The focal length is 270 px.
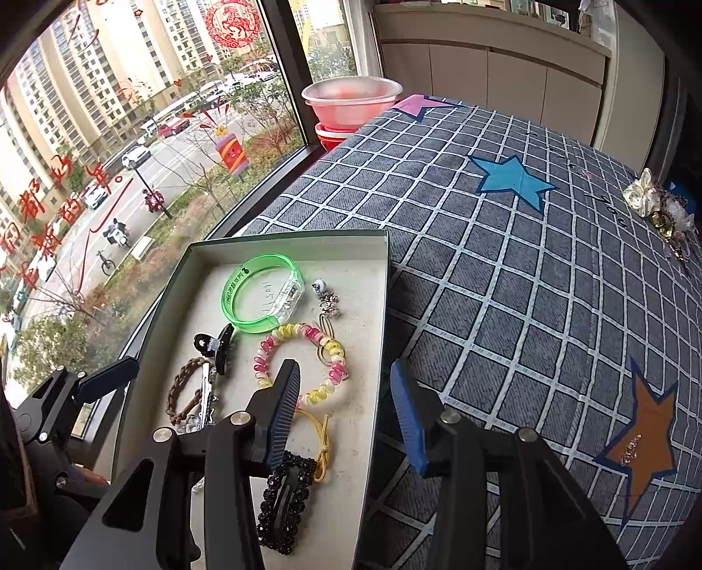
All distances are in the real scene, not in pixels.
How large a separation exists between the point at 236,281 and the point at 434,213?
208mm

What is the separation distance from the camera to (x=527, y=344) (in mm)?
171

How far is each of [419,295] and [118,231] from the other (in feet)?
2.877

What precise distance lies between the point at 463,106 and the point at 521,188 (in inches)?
12.50

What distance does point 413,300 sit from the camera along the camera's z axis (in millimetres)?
211

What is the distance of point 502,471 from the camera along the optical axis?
6.1 centimetres

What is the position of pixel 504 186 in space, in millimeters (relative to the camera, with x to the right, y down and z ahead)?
(195, -138, 265)

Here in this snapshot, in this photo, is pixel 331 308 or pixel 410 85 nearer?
pixel 331 308

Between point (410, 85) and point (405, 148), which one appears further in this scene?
point (410, 85)

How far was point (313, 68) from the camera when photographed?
0.891 m

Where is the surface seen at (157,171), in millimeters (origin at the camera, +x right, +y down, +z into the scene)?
(-597, -410, 639)

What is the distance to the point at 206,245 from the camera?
250 mm

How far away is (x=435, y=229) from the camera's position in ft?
0.811

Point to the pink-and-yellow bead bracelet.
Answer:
(303, 355)

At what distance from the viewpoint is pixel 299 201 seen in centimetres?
30.5

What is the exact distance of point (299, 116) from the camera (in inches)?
40.66

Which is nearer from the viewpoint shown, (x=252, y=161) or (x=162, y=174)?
(x=162, y=174)

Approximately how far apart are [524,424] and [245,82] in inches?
47.35
